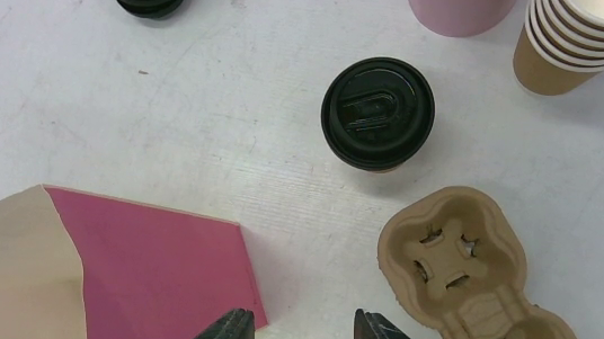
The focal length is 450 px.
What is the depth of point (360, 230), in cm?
43.9
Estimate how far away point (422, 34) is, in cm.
43.8
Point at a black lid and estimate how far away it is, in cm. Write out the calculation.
Position in the image: (378, 108)
Edge pixels: (352, 164), (403, 62)
Span in the image = sqrt((403 - 352)^2 + (164 - 62)^2) = 114 px
Real span: about 8.9 cm
Distance from the camera = focal length * real span / span in the image = 450 * 8.9 / 114 = 35.1 cm
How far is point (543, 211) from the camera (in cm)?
40.8
